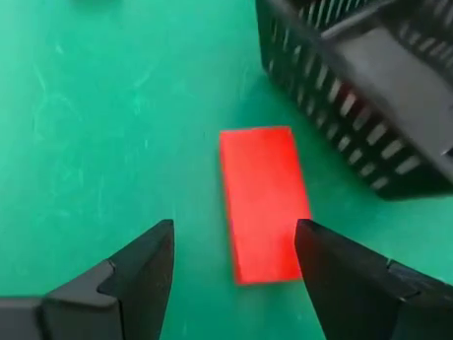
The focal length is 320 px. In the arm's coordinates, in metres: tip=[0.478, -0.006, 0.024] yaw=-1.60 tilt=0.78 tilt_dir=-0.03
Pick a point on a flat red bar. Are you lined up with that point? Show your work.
Flat red bar: pixel (262, 203)
Going straight down, the gripper lands at: (233, 235)
Gap right in the picture ≈ 0.012 m
Gap up in the picture ≈ 0.012 m
Picture right, in the arm's axes = (cos(yaw), sin(yaw)) = (cos(-1.60), sin(-1.60)) = (-0.029, -1.000)
Picture up, in the arm's axes = (-sin(yaw), cos(yaw)) = (1.000, -0.029)
Move = gap right × picture right + gap up × picture up = 0.012 × (-0.029, -1.000) + 0.012 × (1.000, -0.029) = (0.012, -0.012) m
New position = tip + move = (0.478, -0.006) + (0.012, -0.012) = (0.490, -0.018) m
Distance to move = √(0.012² + (-0.012)²) = 0.017 m
Lined up (within 0.02 m)? 0.017 < 0.02, so yes
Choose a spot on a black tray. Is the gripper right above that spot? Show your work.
Black tray: pixel (400, 97)
Going straight down, the gripper lands at: (233, 235)
Gap right in the picture ≈ 0.085 m
Gap up in the picture ≈ 0.071 m
Picture right, in the arm's axes = (cos(yaw), sin(yaw)) = (cos(-1.60), sin(-1.60)) = (-0.029, -1.000)
Picture up, in the arm's axes = (-sin(yaw), cos(yaw)) = (1.000, -0.029)
Move = gap right × picture right + gap up × picture up = 0.085 × (-0.029, -1.000) + 0.071 × (1.000, -0.029) = (0.069, -0.087) m
New position = tip + move = (0.478, -0.006) + (0.069, -0.087) = (0.547, -0.093) m
Distance to move = √(0.069² + (-0.087)²) = 0.111 m
Lined up (within 0.02 m)? 0.111 ≥ 0.02, so no
